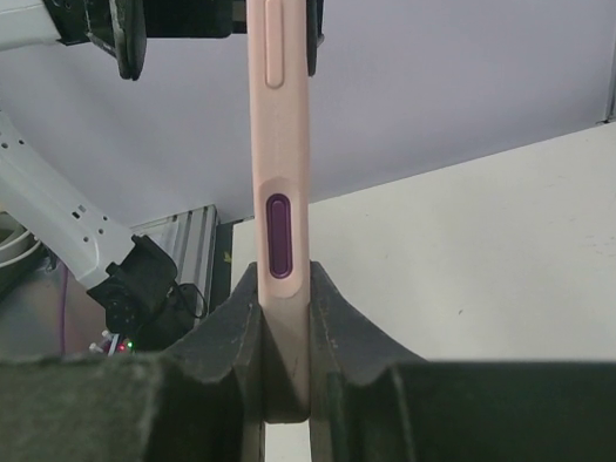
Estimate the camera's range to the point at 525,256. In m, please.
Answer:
It's roughly 0.556 m from the lens.
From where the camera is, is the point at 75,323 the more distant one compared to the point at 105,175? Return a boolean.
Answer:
false
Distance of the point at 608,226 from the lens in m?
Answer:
About 0.560 m.
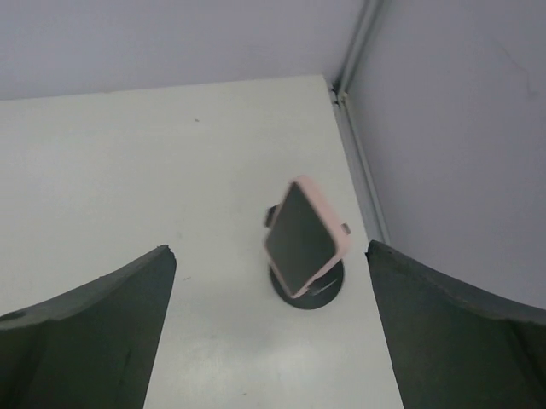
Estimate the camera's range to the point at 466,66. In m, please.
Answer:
It's roughly 0.357 m from the lens.
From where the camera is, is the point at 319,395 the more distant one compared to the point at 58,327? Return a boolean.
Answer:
true
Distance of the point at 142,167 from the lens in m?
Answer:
About 0.550 m.
